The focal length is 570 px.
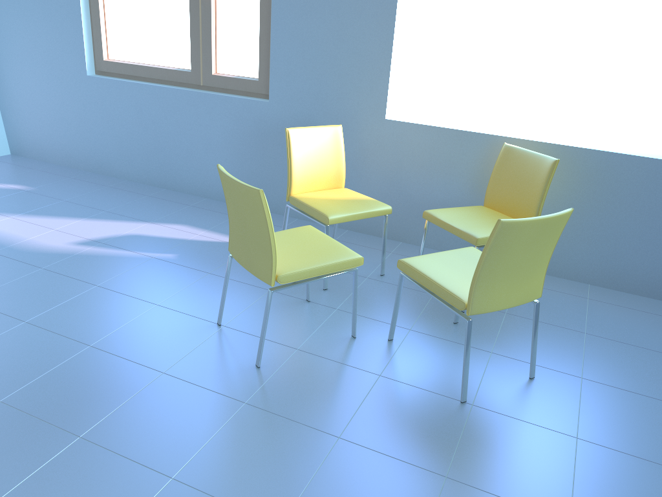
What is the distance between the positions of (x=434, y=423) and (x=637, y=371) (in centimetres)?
98

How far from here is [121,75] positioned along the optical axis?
4.01 metres

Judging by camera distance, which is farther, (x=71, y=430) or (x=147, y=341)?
(x=147, y=341)

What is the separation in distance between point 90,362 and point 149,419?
43cm

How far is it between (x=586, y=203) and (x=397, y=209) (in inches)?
40.2

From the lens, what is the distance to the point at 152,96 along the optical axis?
3868 millimetres

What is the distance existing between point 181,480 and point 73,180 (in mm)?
3076

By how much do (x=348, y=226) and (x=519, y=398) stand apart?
1724 mm

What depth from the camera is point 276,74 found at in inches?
135

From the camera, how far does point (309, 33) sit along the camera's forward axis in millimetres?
3262

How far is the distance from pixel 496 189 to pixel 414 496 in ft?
5.71

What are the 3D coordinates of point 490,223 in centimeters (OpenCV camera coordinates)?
(76, -12, 274)

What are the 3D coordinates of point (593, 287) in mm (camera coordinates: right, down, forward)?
(1395, 205, 3051)

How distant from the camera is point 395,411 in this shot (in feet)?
6.53

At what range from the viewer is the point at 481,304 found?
6.45 feet

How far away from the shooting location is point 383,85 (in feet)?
10.4

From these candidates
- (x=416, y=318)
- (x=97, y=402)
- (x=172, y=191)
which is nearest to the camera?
(x=97, y=402)

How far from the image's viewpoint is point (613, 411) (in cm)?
207

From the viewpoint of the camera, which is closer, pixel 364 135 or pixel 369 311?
pixel 369 311

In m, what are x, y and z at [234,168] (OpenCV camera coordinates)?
(-0.64, -0.53, 3.78)

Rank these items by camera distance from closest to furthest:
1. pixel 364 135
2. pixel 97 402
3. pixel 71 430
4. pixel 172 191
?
pixel 71 430 → pixel 97 402 → pixel 364 135 → pixel 172 191

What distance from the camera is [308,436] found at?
1844 mm

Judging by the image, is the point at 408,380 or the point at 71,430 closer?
the point at 71,430
